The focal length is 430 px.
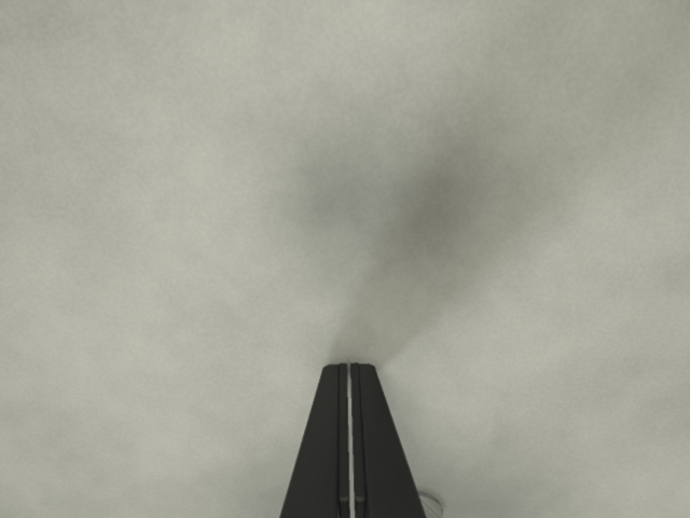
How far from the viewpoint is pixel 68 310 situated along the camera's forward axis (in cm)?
11.3

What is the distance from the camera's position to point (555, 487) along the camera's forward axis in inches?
5.45

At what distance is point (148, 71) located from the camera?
0.086 meters

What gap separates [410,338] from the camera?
0.114 meters

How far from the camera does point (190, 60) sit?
85 mm

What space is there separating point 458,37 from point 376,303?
0.062m

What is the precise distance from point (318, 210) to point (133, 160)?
0.042 metres

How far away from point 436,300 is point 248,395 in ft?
0.200

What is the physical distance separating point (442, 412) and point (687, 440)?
0.244 ft

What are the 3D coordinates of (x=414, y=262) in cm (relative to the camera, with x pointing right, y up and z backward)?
(1.7, -0.1, -10.4)

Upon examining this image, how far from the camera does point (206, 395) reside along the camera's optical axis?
12.5 centimetres

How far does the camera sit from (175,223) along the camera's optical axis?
10.1 cm

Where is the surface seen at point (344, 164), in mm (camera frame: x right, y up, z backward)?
(0, 21, -94)

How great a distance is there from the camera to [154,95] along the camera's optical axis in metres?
0.088

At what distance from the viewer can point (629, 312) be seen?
0.108 meters

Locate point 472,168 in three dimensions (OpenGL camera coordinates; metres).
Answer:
(0.028, 0.020, -0.093)
